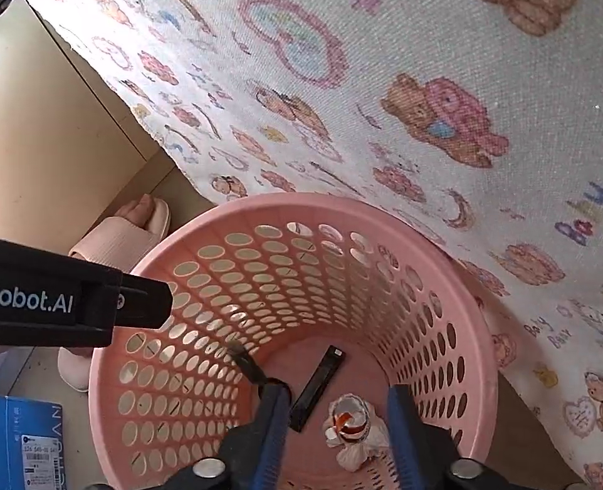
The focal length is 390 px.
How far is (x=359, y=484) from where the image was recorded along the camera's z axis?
30.0cm

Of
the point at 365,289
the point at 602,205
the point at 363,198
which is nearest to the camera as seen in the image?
the point at 602,205

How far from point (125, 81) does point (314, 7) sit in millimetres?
214

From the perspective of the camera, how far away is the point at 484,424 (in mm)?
163

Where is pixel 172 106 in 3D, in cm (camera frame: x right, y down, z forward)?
(-8.8, -9.5, 24.0)

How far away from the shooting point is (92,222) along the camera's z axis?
473 mm

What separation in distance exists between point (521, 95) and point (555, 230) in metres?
0.049

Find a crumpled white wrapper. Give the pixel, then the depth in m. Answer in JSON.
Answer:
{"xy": [353, 429], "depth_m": 0.352}

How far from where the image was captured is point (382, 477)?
0.903 feet

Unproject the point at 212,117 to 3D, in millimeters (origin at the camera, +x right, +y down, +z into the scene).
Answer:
(-54, -77, 217)

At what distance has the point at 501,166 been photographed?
8.4cm

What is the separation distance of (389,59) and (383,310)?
252 mm

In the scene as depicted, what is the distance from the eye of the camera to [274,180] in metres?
0.285

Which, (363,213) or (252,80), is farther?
(363,213)

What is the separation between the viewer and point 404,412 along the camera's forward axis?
0.095 metres

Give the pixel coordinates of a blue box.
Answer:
(7, 457)

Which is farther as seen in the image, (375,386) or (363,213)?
(375,386)

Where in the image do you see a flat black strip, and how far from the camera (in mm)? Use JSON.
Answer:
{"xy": [317, 388], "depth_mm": 387}

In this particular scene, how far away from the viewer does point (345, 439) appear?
1.156 feet

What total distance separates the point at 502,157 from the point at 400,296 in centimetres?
19.6
